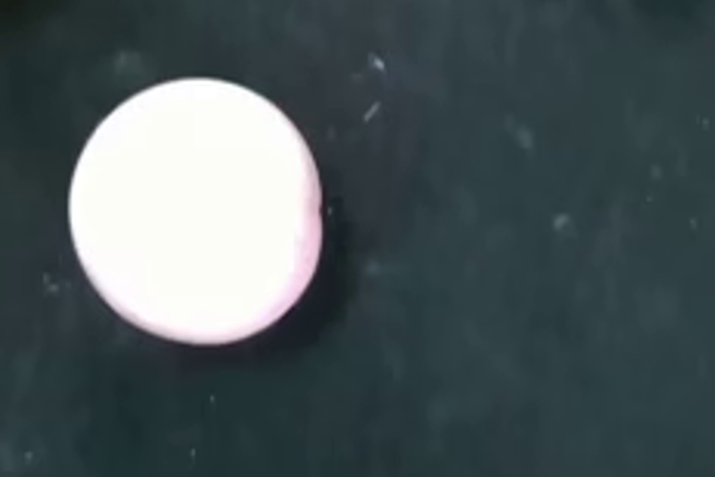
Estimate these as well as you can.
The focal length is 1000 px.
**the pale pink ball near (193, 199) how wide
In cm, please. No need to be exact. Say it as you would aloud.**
Six centimetres

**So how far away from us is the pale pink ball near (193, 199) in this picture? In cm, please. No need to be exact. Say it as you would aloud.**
Twenty-five centimetres

